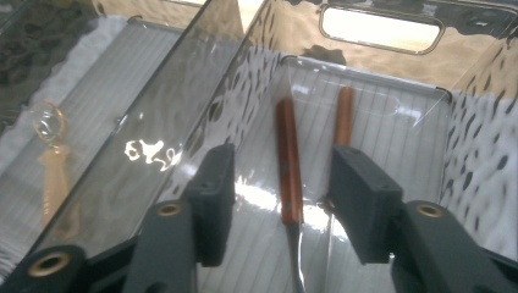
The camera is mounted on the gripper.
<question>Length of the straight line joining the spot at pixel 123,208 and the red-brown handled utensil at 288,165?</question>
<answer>11.7 cm.</answer>
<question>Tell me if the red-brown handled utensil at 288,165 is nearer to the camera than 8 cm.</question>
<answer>Nope.</answer>
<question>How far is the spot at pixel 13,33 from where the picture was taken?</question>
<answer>22.4 cm.</answer>
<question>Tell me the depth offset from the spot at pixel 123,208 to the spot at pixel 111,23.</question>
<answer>11.5 cm.</answer>
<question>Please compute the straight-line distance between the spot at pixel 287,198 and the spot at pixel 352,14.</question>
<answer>14.4 cm.</answer>
